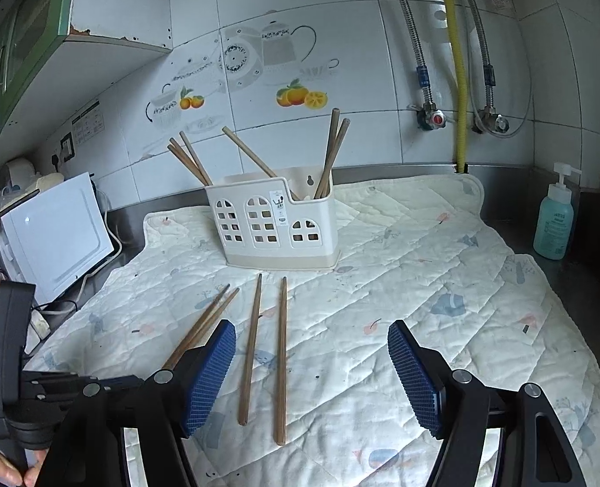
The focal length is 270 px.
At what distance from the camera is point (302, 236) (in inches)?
14.80

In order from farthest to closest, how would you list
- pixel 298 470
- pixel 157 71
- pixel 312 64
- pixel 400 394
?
pixel 157 71 → pixel 312 64 → pixel 400 394 → pixel 298 470

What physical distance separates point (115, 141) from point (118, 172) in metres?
0.090

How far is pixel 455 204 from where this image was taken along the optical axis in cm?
46.3

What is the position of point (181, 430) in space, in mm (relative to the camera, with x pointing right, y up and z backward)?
(-34, -52, -56)

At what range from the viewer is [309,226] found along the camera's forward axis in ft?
1.203

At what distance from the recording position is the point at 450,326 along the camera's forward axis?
23.5 centimetres

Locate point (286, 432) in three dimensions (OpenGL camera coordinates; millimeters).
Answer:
(-12, -147, -171)

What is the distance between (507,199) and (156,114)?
2.681 feet

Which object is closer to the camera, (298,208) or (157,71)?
(298,208)

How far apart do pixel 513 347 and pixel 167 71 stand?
77.7 centimetres

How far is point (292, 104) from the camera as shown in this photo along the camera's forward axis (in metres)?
0.479

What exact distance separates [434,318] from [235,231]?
1.003 ft

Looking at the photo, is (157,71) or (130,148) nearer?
(157,71)

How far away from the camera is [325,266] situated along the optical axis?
1.274 ft

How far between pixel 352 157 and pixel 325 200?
0.206 m

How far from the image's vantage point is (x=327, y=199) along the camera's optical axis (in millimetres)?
349

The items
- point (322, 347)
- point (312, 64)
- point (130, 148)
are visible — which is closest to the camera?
point (322, 347)

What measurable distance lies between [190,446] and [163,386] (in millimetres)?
161

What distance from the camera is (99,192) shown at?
0.647m

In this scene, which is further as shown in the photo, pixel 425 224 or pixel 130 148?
pixel 130 148

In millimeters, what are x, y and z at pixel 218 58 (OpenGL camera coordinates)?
(-175, 395, -451)

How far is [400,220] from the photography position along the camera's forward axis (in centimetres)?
48.9
